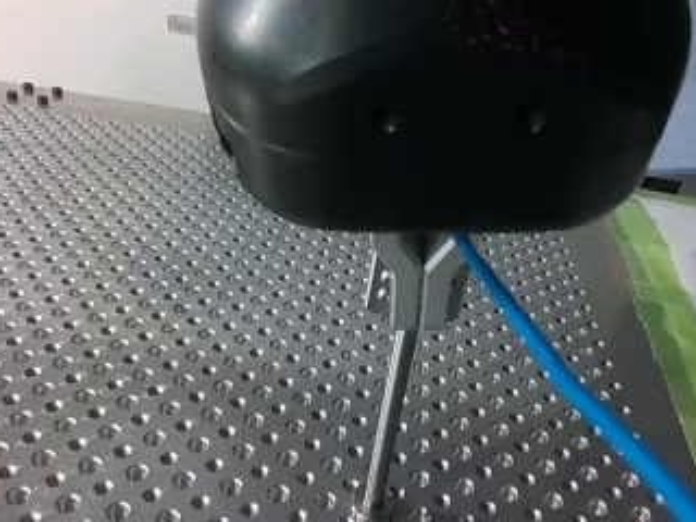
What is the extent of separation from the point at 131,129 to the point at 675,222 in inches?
19.66

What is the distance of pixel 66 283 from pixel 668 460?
34.6 centimetres

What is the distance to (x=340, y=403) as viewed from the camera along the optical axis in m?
0.333

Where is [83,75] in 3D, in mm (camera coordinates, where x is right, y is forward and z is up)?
(-443, 1142, 312)

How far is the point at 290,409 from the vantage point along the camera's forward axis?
32.1 cm

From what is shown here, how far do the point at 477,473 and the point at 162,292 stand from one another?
211 mm

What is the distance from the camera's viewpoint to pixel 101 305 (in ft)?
1.242

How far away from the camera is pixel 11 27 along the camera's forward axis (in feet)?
3.643

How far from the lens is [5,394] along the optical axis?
1.020 ft

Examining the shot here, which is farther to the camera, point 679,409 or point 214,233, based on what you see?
point 214,233

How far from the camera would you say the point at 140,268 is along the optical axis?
0.416m

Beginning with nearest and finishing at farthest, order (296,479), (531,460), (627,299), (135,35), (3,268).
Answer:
(296,479) < (531,460) < (3,268) < (627,299) < (135,35)

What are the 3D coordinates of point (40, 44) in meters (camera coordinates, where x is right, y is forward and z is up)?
(-0.506, 1.122, 0.356)

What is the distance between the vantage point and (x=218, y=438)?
11.86 inches

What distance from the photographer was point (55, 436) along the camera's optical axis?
292 mm

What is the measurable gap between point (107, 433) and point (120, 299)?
0.105m

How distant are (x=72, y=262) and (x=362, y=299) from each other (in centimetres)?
18.0

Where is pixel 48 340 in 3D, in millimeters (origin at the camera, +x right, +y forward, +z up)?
(-154, 347, -41)

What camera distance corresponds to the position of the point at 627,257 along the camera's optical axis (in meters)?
0.509

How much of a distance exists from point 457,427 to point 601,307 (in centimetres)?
16.6

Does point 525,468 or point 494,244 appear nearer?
point 525,468

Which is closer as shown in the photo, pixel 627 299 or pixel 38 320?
pixel 38 320

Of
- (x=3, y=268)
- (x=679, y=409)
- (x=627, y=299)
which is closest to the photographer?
(x=679, y=409)
